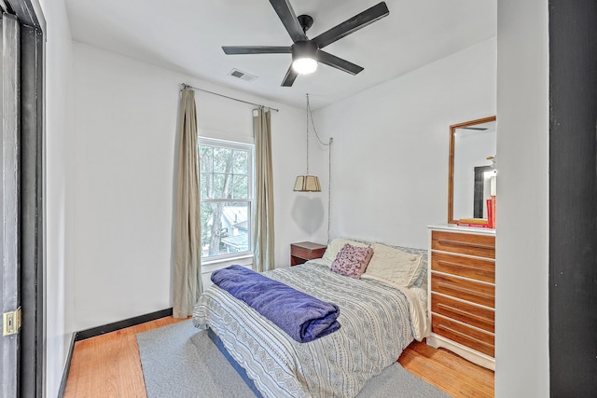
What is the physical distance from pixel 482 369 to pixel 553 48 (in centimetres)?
259

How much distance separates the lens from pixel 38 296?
3.56 feet

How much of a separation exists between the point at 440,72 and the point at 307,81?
1.49m

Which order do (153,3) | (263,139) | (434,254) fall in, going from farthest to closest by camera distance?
1. (263,139)
2. (434,254)
3. (153,3)

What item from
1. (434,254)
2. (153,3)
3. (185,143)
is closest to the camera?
(153,3)

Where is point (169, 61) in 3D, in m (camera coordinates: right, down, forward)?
(-1.39, -1.47, 2.85)

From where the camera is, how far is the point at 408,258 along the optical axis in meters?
2.78

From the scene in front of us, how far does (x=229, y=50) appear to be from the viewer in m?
2.08

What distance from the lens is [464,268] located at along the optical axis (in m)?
2.22

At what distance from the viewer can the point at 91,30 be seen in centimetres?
233

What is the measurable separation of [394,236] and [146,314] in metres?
2.95

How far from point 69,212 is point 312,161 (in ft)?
10.3

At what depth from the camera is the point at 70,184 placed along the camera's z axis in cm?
226

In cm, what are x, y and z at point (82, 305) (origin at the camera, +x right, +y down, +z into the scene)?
(-206, 102, 253)

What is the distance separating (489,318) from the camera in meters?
2.08

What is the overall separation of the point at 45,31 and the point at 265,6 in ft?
4.55

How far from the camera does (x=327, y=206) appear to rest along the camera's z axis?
13.9 feet

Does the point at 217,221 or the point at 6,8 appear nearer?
the point at 6,8

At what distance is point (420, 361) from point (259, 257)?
219 centimetres

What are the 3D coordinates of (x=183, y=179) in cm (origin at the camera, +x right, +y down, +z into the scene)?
(-131, -22, 302)

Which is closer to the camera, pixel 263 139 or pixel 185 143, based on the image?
pixel 185 143

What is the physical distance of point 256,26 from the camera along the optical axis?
2.24 m

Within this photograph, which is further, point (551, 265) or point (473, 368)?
point (473, 368)
